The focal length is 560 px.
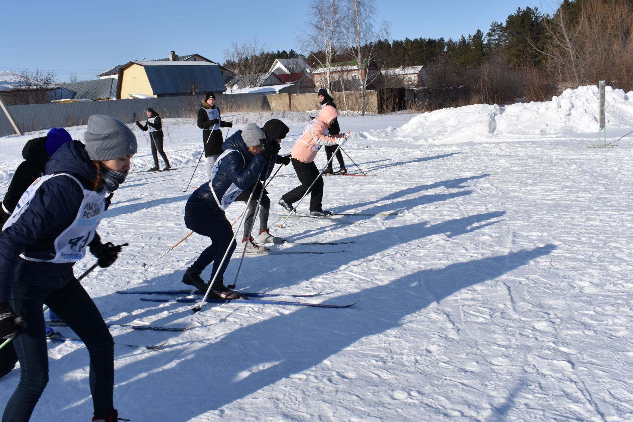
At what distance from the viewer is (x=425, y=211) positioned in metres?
8.44

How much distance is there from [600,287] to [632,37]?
3033 cm

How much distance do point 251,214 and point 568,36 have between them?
31.1 meters

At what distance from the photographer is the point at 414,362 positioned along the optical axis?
3.75m

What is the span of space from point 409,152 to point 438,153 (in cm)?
80

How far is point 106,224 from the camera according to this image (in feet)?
27.3

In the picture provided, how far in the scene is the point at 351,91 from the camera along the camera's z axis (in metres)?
36.5

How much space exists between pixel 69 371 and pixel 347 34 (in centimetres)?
3248

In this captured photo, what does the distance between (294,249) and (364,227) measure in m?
1.38

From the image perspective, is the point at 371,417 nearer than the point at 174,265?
Yes

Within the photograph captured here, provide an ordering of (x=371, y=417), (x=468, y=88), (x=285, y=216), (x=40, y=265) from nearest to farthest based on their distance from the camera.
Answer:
(x=40, y=265)
(x=371, y=417)
(x=285, y=216)
(x=468, y=88)

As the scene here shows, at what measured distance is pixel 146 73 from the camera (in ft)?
147

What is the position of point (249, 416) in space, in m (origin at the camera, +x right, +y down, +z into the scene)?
(-0.38, 1.16, 3.15)

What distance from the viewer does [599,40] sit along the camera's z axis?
29943 millimetres

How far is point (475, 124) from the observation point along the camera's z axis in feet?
61.5

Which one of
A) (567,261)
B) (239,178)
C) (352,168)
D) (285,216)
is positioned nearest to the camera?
(239,178)

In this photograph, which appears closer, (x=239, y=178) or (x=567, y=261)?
(x=239, y=178)

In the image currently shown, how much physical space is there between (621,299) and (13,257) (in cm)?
450

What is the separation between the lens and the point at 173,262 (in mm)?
6244

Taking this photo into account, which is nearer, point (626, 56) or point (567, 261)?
point (567, 261)

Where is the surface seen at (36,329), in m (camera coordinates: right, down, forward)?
(-1.31, 0.56, 2.59)

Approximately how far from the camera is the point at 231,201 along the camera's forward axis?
5.03 meters

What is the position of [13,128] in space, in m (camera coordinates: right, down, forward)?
(-14.33, -3.92, 26.10)
